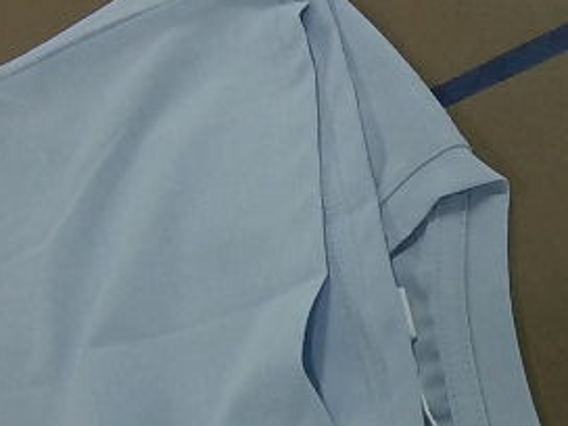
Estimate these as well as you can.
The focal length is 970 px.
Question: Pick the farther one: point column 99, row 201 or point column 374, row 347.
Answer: point column 99, row 201

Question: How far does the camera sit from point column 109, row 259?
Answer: 39.1 centimetres

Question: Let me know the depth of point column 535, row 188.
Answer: 30.1 centimetres

